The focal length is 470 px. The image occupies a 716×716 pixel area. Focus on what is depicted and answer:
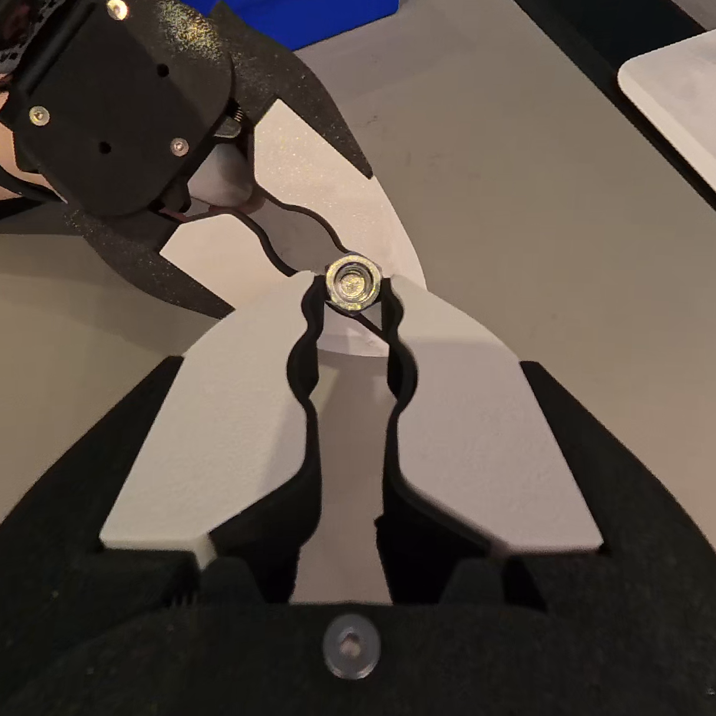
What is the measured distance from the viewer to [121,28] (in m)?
0.136

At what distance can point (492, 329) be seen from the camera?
0.971 ft

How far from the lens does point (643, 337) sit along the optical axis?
0.290 meters

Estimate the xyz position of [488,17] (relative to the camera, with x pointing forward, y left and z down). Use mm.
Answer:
(390, -115, -301)

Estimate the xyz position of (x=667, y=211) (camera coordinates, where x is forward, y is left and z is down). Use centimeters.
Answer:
(31.8, -21.2, -10.2)

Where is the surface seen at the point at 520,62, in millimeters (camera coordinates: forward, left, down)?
(371, -135, -246)

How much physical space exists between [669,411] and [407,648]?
0.925 ft

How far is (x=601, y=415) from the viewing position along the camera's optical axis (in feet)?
0.905

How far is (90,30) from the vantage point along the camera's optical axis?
0.442ft

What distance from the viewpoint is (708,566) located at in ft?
0.208

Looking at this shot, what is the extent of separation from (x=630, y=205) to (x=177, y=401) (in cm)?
34.4

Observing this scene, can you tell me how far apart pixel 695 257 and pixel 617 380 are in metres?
0.107

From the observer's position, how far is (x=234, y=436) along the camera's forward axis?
0.078m

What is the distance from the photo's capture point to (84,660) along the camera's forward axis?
5.0 centimetres

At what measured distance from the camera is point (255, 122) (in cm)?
15.2

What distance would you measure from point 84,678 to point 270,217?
0.312m
